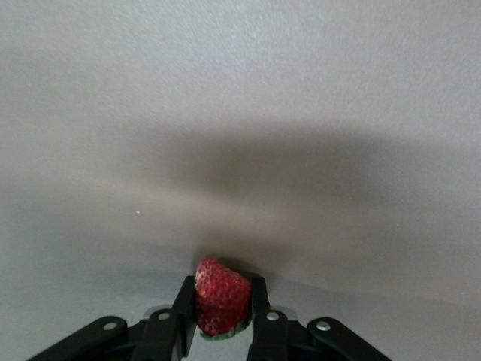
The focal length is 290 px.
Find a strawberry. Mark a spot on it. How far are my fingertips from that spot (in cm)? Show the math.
Where the fingertips would meet: at (224, 293), depth ≈ 16.4 cm
Strawberry: at (222, 291), depth ≈ 13.6 cm
Ahead = object depth - fingertip depth = 13.6 - 16.4 = -2.8 cm
Right of the fingertips ≈ 0.1 cm
Down from the fingertips ≈ -1.2 cm
Distance = √(ahead² + right² + down²) = √((-2.8)² + 0.1² + (-1.2)²) = 3.0 cm
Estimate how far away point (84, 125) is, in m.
0.137
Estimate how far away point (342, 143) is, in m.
0.132
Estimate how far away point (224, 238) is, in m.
0.150
